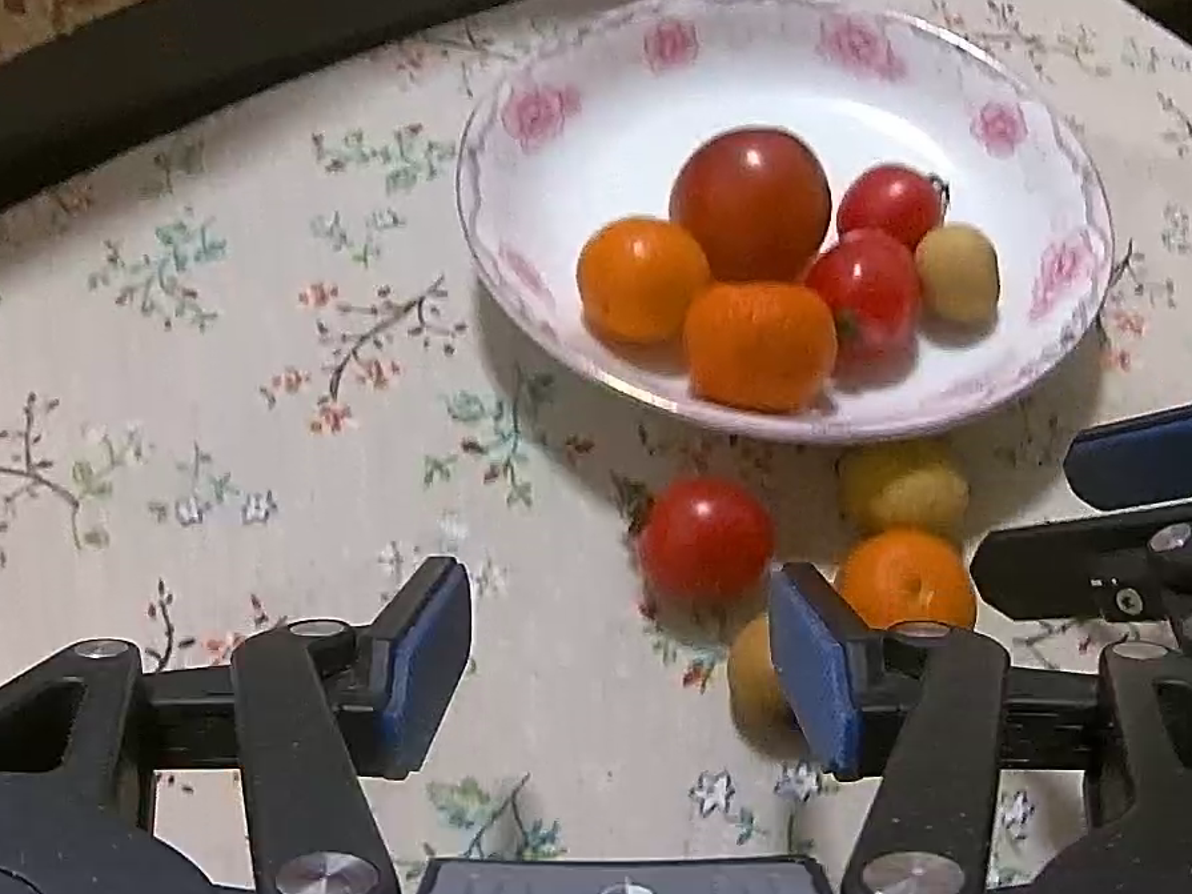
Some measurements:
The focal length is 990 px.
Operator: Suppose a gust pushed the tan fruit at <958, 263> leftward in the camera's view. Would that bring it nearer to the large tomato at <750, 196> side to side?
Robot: yes
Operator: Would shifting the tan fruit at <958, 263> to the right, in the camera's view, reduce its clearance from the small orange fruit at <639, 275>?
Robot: no
